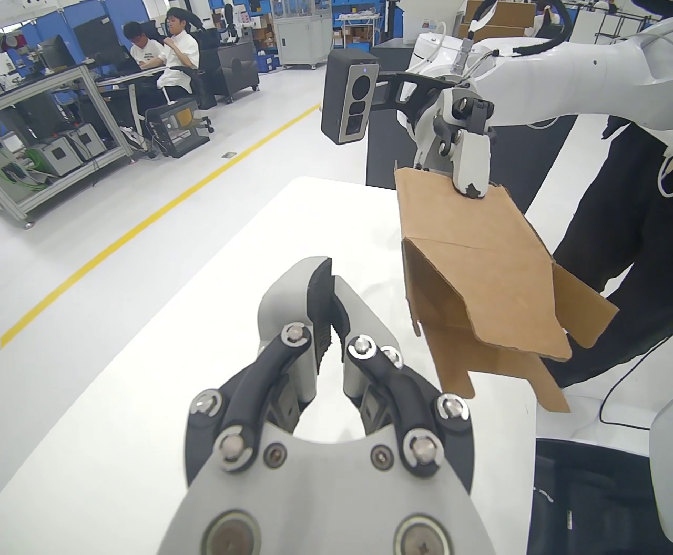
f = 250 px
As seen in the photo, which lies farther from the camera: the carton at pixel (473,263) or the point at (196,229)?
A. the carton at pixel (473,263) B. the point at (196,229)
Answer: B
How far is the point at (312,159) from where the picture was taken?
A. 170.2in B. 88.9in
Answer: B
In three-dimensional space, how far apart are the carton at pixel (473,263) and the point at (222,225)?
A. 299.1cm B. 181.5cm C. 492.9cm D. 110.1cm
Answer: B
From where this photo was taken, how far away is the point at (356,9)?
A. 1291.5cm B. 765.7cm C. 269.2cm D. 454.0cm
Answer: D
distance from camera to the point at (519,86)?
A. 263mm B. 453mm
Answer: A
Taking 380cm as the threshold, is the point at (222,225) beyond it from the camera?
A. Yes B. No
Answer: B
